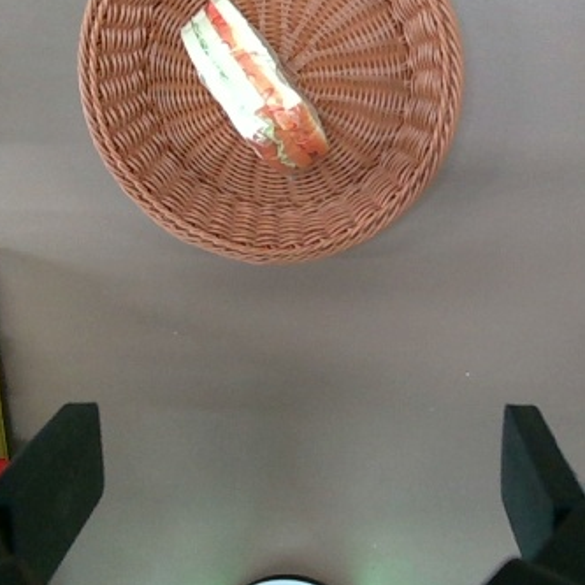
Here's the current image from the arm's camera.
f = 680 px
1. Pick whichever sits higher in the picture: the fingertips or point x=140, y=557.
the fingertips
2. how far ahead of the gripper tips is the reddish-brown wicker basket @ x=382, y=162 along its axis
415 mm
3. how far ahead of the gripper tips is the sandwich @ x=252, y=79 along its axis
328 mm
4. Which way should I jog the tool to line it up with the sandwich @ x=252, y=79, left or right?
left
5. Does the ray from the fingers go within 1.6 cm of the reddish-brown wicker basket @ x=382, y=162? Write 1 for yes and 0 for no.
0
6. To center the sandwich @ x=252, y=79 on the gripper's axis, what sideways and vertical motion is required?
left 59 mm, up 81 mm
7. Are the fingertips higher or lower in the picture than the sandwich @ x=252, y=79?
lower
